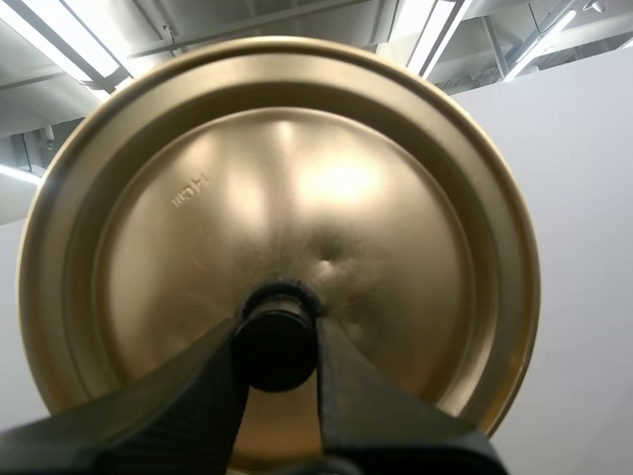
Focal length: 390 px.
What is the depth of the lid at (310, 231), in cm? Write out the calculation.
Real size ≈ 17.9 cm
Edges: (29, 218), (533, 242)
Apparent size = √((533 − 29)² + (242 − 218)²) = 505 px
Depth = focal length × real size ÷ apparent size = 390 × 17.9 ÷ 505 = 13.8 cm
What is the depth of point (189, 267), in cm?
14.6
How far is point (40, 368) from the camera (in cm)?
13.5
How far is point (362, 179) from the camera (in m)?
0.14
